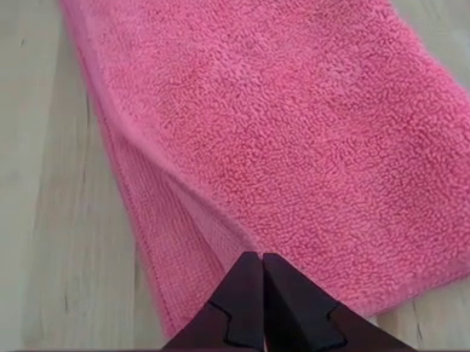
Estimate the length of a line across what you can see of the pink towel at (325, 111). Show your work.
Real size ≈ 15.0 cm
Endpoints: (117, 178), (447, 72)
Apparent size = √((447 - 117)² + (178 - 72)²) = 347 px
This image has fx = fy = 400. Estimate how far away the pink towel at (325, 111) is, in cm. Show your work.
Distance from the camera = focal length · real size / apparent size = 400 · 15.0 / 347 = 17.3 cm
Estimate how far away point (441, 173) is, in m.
0.152
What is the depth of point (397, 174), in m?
0.159
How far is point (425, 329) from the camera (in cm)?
14.0
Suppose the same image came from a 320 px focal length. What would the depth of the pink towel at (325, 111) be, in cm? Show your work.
Distance from the camera = focal length · real size / apparent size = 320 · 15.0 / 347 = 13.8 cm
